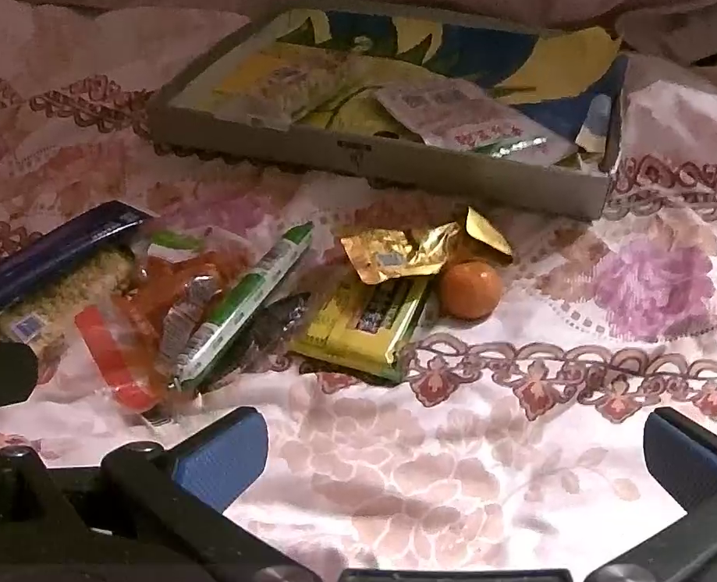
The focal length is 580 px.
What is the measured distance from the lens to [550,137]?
1.353 ft

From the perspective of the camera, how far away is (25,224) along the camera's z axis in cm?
38.9

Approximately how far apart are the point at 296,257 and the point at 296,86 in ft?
0.465

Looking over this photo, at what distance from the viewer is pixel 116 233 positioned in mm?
351

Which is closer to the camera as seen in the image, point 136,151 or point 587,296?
point 587,296

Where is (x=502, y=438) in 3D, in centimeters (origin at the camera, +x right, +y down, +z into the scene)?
(6.5, 6.9, 26.1)

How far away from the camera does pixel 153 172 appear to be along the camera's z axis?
444 mm

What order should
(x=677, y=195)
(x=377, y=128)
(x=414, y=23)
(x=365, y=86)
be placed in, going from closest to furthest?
1. (x=677, y=195)
2. (x=377, y=128)
3. (x=365, y=86)
4. (x=414, y=23)

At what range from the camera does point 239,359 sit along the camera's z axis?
295mm

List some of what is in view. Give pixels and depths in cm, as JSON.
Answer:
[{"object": "shallow cardboard box", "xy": [387, 168], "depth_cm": 38.3}, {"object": "yellow bar", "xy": [370, 320], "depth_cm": 30.9}, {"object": "green stick", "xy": [250, 292], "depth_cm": 30.9}, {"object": "small orange", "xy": [471, 288], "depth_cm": 31.2}, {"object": "orange packet", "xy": [152, 316], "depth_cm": 29.9}, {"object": "dark blue packet", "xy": [51, 252], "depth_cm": 32.6}]

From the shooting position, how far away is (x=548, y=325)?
303 millimetres

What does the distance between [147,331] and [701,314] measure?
0.304 meters

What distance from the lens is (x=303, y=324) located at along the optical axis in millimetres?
312

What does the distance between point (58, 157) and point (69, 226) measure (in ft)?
0.459

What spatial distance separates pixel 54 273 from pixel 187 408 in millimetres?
126

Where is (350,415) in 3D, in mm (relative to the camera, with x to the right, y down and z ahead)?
(-5, 59, 273)

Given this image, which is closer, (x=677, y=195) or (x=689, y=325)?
(x=689, y=325)

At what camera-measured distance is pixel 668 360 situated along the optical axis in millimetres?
281
